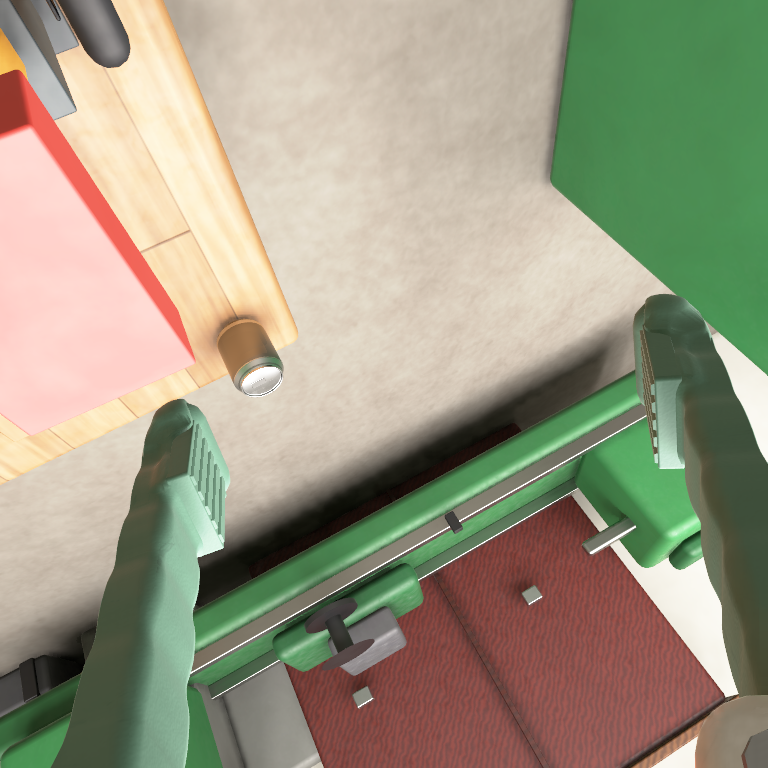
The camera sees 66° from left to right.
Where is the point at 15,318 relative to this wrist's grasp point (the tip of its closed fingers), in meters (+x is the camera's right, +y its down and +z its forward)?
(-0.169, -0.032, 0.078)

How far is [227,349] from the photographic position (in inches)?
38.06

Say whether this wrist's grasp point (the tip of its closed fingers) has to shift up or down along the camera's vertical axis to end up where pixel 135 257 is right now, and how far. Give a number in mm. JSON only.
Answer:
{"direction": "up", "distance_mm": 65}

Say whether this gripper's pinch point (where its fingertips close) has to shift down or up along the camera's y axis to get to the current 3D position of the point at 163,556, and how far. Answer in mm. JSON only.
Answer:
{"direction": "down", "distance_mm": 33}

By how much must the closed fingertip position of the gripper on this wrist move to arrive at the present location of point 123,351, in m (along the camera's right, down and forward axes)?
(-0.140, -0.020, 0.118)

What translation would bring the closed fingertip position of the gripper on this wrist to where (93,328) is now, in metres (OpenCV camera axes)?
(-0.146, -0.030, 0.099)

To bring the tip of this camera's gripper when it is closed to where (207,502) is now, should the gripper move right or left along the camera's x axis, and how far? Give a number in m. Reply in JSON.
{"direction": "left", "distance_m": 0.055}

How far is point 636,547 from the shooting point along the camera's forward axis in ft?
10.70

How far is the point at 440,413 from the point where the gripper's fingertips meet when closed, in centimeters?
335.0

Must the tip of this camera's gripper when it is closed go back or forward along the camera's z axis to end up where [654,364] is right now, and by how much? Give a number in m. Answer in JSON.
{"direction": "back", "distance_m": 0.042}

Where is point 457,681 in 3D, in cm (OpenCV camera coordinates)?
(40.9, 165.7, 328.1)

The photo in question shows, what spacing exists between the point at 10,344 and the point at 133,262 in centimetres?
6.5

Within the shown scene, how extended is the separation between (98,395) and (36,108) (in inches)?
5.58

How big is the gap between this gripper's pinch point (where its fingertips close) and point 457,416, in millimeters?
3500

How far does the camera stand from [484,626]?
3415mm

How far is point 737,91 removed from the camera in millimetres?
1464

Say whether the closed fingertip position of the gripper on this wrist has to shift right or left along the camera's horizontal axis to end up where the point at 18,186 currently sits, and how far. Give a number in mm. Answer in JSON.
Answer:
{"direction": "left", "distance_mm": 143}

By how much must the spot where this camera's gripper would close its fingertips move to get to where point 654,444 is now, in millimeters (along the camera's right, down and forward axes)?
(54, 11, -38)

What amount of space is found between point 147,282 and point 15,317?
0.191 ft

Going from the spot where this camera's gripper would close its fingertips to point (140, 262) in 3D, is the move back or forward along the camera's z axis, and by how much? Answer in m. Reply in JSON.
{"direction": "forward", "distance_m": 0.116}
